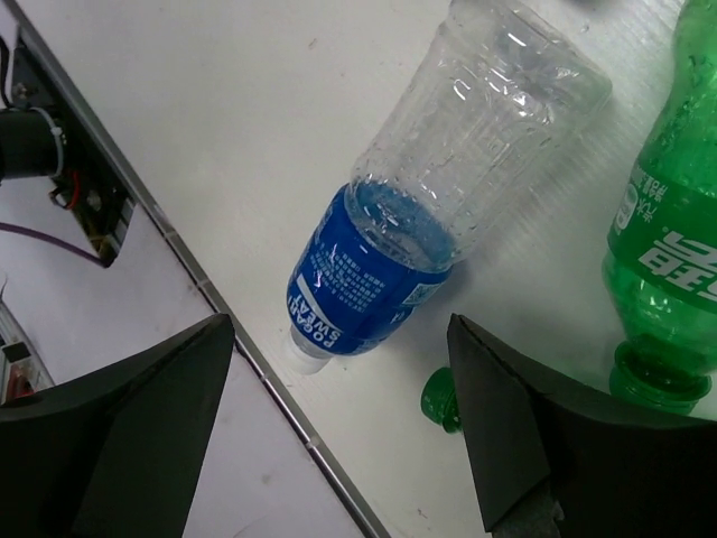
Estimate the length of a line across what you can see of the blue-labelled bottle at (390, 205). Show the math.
Actual size: about 17.1 cm
Edge pixels: (290, 317), (550, 28)
Apparent size = sqrt((550 - 290)^2 + (317 - 28)^2) = 389 px
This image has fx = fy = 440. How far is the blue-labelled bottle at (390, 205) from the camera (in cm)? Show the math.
Distance from the camera = focal length * actual size / apparent size = 440 * 17.1 / 389 = 19.3 cm
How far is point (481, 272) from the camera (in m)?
0.22
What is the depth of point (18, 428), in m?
0.06
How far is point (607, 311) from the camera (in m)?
0.19
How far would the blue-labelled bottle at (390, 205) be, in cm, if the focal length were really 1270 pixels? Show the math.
Distance from the camera = focal length * actual size / apparent size = 1270 * 17.1 / 389 = 55.8 cm
